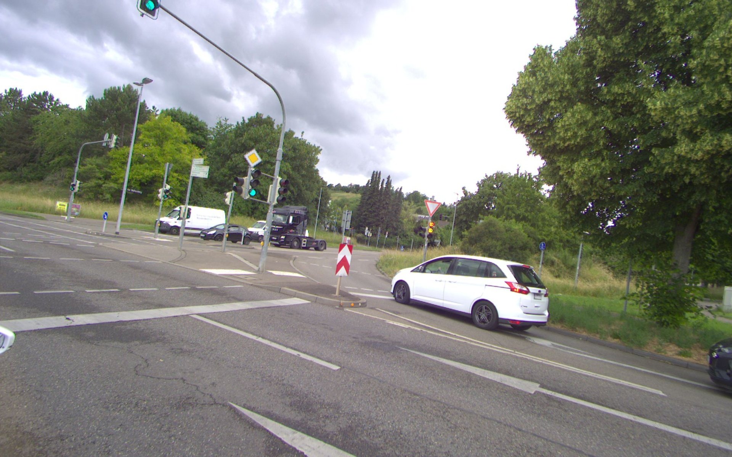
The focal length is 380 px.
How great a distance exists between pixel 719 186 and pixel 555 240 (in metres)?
25.6

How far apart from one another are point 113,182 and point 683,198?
2064 inches

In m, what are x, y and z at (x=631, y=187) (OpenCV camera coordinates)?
(6.67, -1.25, 9.50)

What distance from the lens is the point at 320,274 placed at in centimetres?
1573

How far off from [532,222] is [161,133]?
44982 millimetres

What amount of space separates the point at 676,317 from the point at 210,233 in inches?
1038

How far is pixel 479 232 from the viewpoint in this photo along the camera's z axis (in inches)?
1072

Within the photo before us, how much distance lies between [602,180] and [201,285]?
998 cm

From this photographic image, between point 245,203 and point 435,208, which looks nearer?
point 435,208

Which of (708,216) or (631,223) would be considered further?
(631,223)

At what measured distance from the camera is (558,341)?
8.74 meters

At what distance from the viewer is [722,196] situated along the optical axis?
8.03 meters

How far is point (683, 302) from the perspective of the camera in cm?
1014

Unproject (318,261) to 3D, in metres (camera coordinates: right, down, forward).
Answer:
(-2.99, 1.29, 22.63)

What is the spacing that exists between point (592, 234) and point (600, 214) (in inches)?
42.2

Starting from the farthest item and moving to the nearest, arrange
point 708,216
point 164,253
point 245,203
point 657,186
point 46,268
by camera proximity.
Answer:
point 245,203 → point 164,253 → point 657,186 → point 708,216 → point 46,268

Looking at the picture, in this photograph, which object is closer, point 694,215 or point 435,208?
point 694,215

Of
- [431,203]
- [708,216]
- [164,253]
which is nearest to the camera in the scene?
[708,216]

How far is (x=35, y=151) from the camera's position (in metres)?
54.5

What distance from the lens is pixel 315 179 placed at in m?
65.1

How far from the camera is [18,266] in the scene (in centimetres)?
791

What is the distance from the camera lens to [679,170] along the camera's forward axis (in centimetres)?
818

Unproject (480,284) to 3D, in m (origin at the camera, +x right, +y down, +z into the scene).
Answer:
(2.67, 1.04, 8.90)
